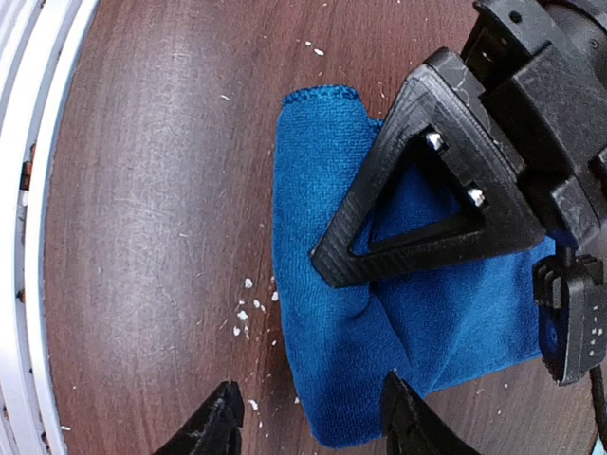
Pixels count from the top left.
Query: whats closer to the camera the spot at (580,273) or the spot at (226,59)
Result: The spot at (580,273).
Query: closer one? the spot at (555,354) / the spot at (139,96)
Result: The spot at (555,354).
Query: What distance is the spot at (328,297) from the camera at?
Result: 11.5 cm.
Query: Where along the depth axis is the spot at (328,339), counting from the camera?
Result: 11.4 cm.
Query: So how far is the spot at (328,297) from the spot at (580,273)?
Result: 9.9 cm.
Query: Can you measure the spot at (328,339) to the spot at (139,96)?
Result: 13.5 cm.
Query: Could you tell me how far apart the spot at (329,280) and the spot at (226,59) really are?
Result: 11.0 cm.
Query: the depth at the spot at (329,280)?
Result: 11.5 cm.
